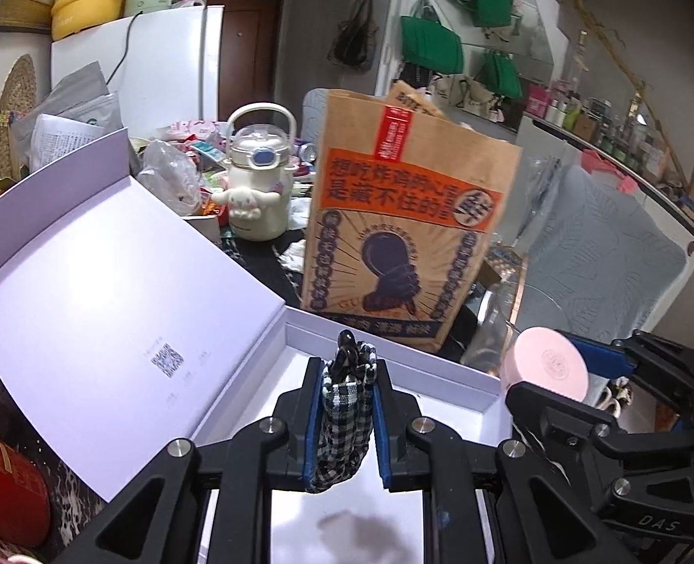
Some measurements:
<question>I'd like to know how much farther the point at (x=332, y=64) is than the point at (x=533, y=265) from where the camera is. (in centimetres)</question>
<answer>133.3 cm</answer>
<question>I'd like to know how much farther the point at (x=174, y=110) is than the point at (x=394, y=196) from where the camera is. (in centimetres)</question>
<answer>41.9 cm</answer>
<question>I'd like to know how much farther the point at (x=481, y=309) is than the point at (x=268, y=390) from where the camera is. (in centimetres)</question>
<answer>6.0 cm</answer>
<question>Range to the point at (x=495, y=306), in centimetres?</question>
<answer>23.6 cm</answer>
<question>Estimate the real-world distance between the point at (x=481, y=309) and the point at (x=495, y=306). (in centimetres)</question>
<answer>8.3 cm</answer>
